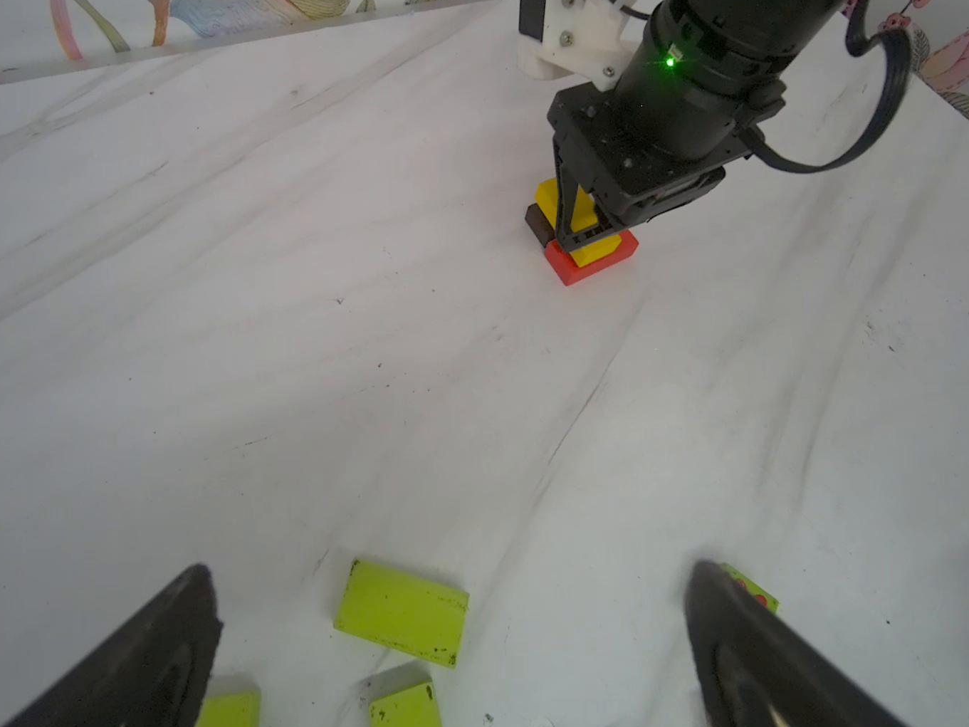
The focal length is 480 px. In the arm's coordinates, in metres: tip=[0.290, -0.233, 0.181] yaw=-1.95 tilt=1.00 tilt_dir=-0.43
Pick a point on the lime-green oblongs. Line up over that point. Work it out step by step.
Lime-green oblongs: pixel (401, 614)
Spot straight below the gripper: (426, 611)
Gap right in the picture ≈ -0.011 m
Gap up in the picture ≈ -0.001 m
Picture right, in the arm's axes = (cos(yaw), sin(yaw)) = (cos(-1.95), sin(-1.95)) = (-0.370, -0.929)
Picture up, in the arm's axes = (-sin(yaw), cos(yaw)) = (0.929, -0.370)
Move = gap right × picture right + gap up × picture up = -0.011 × (-0.370, -0.929) + (-0.001) × (0.929, -0.370) = (0.003, 0.011) m
Goal = tip + move = (0.290, -0.233) + (0.003, 0.011) = (0.293, -0.222) m
Distance to move = √(0.003² + 0.011²) = 0.011 m
Lined up before moving (within 0.02 m)? 0.011 < 0.02, so yes
